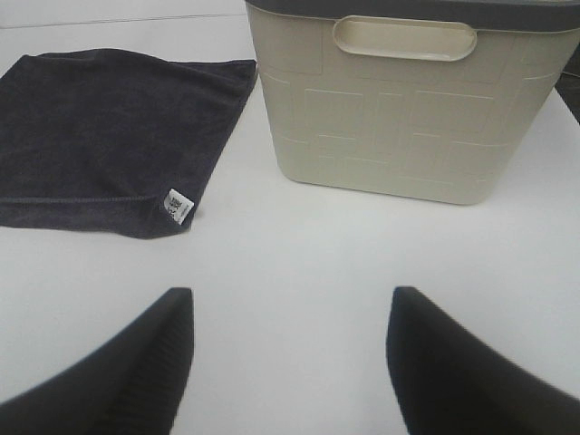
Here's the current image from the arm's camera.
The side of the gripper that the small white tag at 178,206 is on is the left.
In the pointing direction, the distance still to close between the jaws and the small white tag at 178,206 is 30cm.
